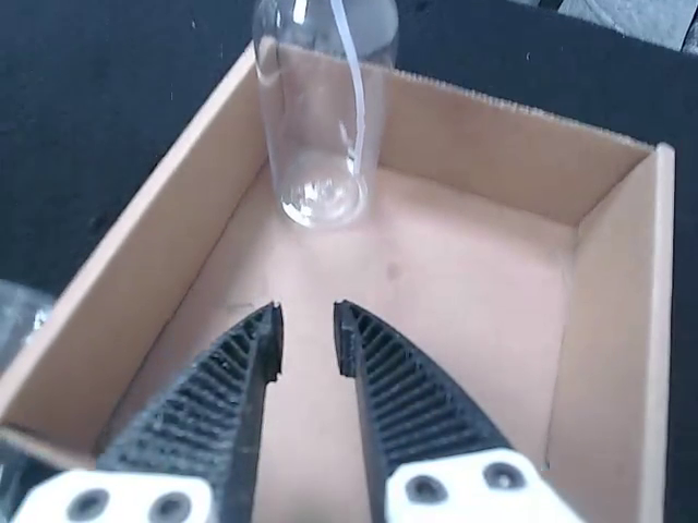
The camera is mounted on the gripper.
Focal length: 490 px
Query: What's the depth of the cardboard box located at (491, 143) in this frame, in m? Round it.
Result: ~0.19 m
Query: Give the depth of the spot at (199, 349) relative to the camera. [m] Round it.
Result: ~0.18 m
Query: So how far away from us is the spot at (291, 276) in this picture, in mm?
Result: ~189 mm
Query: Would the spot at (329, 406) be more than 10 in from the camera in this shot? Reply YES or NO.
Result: NO
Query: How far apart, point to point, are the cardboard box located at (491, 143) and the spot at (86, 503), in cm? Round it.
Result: ~17 cm
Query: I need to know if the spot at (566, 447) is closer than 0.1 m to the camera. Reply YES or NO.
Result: NO
